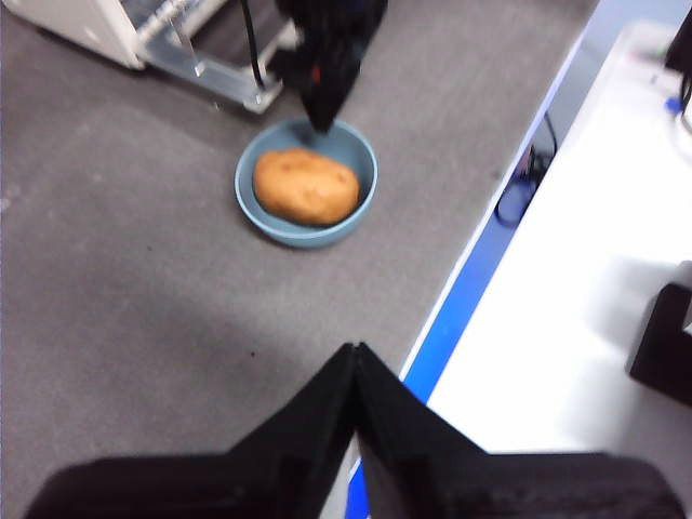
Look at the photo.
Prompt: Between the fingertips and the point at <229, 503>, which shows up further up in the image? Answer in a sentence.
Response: In the image, the fingertips appear further up.

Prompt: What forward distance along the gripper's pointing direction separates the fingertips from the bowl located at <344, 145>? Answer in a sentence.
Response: The remaining forward travel before the fingers are even with the bowl located at <344, 145> is 34.1cm.

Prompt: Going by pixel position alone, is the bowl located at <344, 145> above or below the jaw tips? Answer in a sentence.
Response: In the picture, the bowl located at <344, 145> is above the jaw tips.

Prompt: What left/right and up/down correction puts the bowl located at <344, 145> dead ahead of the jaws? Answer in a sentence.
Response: The lateral and vertical move bringing the gripper in line with the bowl located at <344, 145> is 1.0cm to the left and 1.4cm up.

